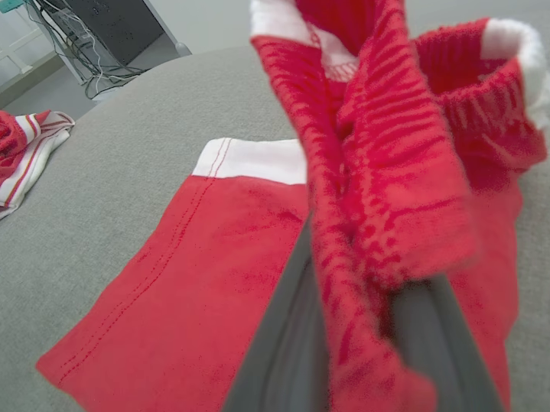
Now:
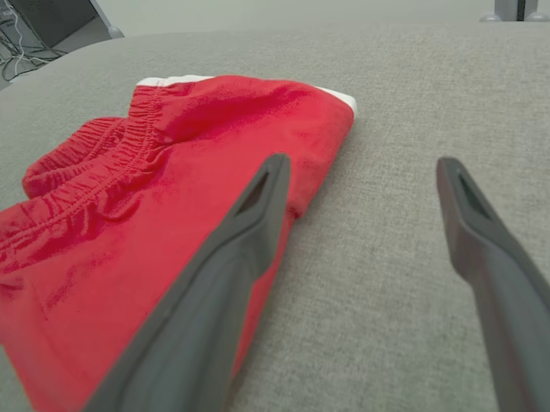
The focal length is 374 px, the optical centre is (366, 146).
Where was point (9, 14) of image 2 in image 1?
[87, 37]
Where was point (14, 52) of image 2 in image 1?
[94, 72]
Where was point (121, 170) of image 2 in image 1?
moved
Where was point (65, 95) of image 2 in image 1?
[140, 120]
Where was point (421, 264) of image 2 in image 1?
out of view
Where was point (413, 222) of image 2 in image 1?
[539, 275]
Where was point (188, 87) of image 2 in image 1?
moved
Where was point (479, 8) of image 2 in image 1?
out of view
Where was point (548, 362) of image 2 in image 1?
on the gripper
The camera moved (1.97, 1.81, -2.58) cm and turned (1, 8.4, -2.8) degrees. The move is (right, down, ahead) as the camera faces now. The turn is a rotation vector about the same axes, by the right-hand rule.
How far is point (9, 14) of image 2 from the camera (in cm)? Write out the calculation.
In image 1: (87, 37)
Lens distortion: too large to triangulate
Depth by eye ≈ 148.3 cm
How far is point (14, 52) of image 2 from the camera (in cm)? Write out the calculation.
In image 1: (94, 72)
Lens distortion: too large to triangulate
Depth by eye ≈ 157.9 cm
